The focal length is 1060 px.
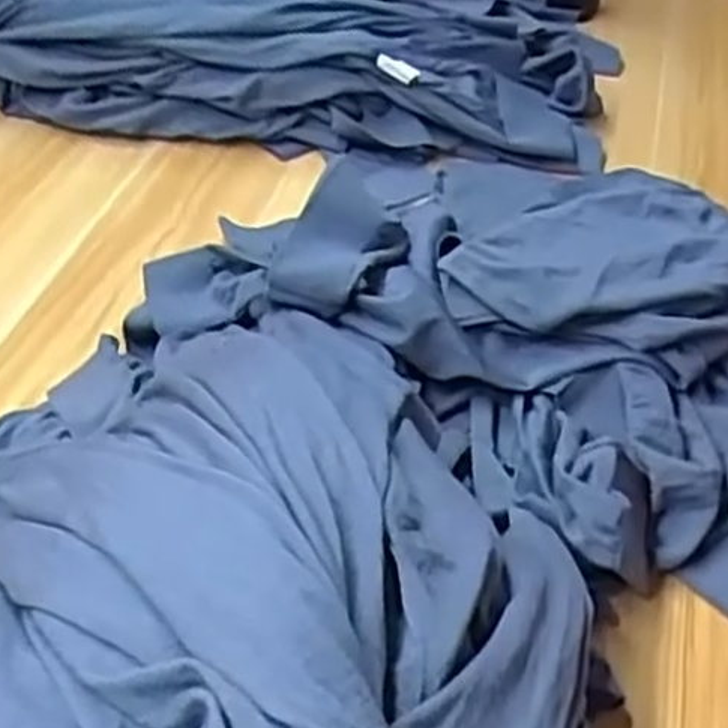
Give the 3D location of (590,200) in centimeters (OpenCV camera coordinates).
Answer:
(18.0, -13.0, 84.7)

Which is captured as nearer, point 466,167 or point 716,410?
point 716,410

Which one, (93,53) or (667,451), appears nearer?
(667,451)

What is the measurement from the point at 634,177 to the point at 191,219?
39.6 cm

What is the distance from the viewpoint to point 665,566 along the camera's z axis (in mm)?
686

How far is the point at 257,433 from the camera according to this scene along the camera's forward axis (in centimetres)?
52.4

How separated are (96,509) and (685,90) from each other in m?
1.205

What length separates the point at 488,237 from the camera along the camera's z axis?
0.815 metres

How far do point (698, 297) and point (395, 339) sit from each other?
0.219m

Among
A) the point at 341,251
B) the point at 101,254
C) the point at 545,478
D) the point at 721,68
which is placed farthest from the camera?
the point at 721,68

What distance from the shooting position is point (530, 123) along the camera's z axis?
3.355ft

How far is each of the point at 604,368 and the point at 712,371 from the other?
0.090m

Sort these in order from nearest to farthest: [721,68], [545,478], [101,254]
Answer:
1. [545,478]
2. [101,254]
3. [721,68]

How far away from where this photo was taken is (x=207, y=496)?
0.485 meters

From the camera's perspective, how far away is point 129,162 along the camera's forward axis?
1034 mm

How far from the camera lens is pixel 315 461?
51.6cm

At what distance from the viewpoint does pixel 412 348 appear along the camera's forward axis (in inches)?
29.87

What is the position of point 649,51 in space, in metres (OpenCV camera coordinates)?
(0.372, -0.407, 1.389)

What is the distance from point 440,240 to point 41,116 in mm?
474

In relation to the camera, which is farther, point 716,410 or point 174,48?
point 174,48

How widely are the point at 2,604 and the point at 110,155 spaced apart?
0.659m

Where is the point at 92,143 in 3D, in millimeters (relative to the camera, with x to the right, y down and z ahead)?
(-270, -219, 1048)

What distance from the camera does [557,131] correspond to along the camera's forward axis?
1034 mm
